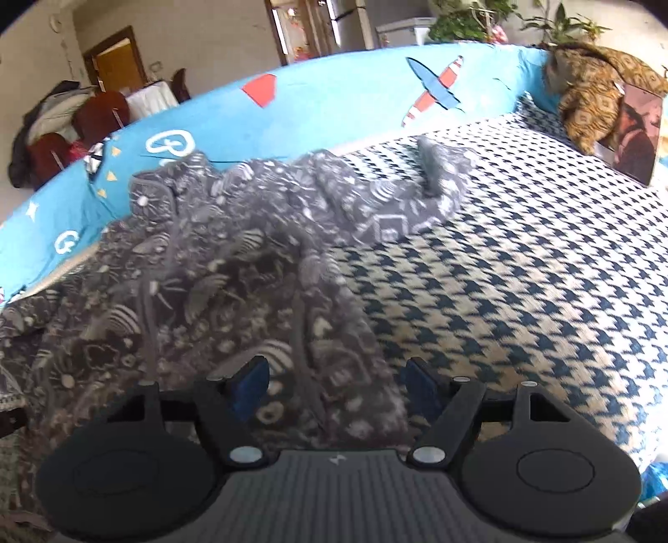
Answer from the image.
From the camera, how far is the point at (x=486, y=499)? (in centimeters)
4.1 centimeters

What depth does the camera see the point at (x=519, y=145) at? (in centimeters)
38.0 centimeters

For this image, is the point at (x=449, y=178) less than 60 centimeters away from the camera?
yes

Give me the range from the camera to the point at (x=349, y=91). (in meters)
0.439 meters

